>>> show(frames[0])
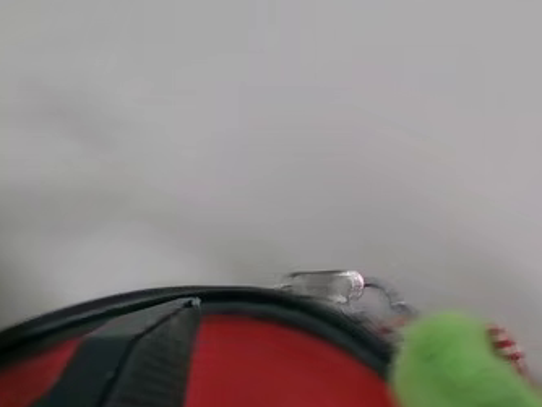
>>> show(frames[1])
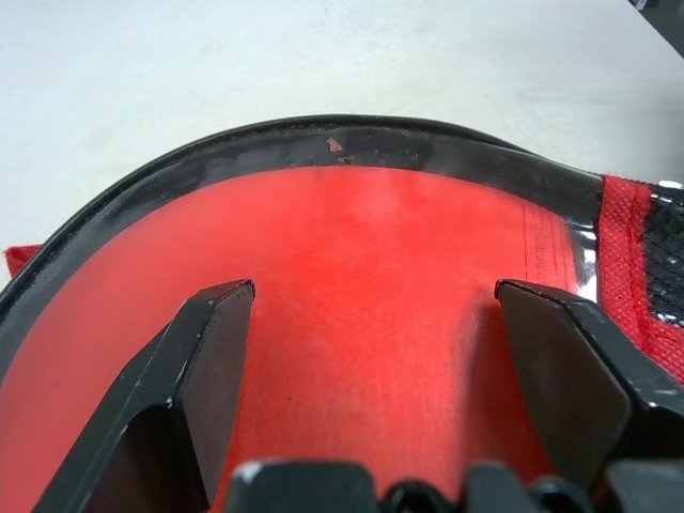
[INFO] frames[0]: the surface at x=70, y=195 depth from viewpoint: 0.237 meters.
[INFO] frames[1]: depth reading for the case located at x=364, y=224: 0.130 meters.
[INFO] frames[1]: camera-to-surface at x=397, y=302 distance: 0.111 meters.
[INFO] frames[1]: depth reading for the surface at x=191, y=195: 0.147 meters.
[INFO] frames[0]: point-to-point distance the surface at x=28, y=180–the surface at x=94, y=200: 0.028 meters.
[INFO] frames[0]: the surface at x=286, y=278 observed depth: 0.204 meters.
